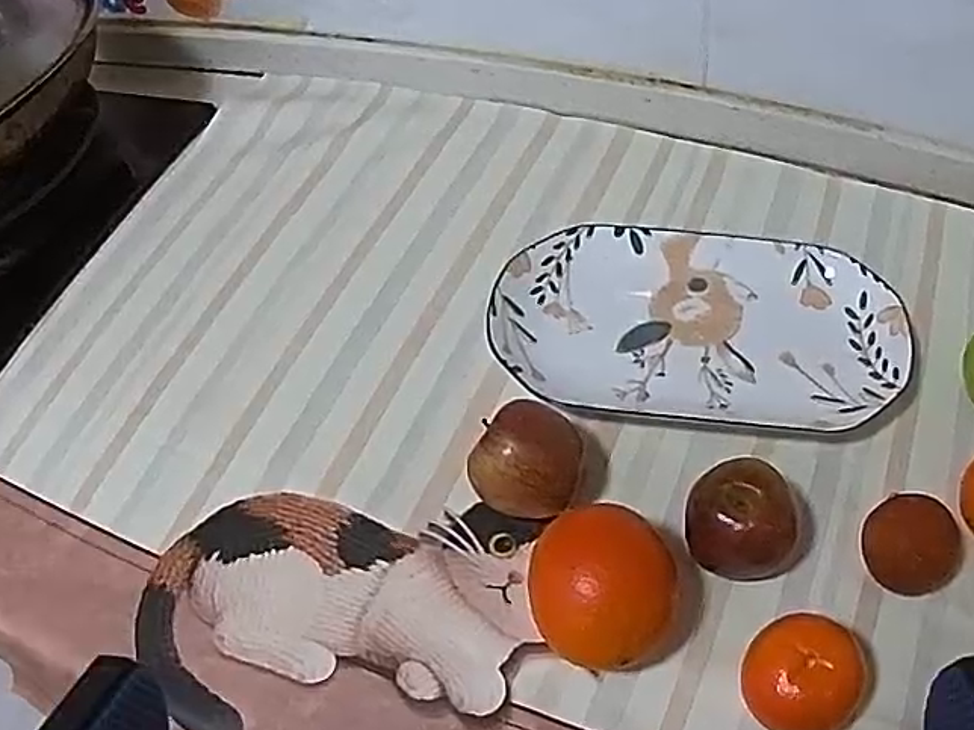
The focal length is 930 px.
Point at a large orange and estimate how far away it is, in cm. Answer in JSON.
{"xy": [598, 569], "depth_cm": 45.1}
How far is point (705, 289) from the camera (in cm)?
63.0
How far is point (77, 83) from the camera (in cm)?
67.3
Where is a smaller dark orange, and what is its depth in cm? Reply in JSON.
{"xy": [800, 677], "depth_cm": 42.7}
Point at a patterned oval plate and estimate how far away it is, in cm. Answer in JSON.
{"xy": [725, 330], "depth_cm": 61.0}
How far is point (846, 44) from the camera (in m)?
0.63
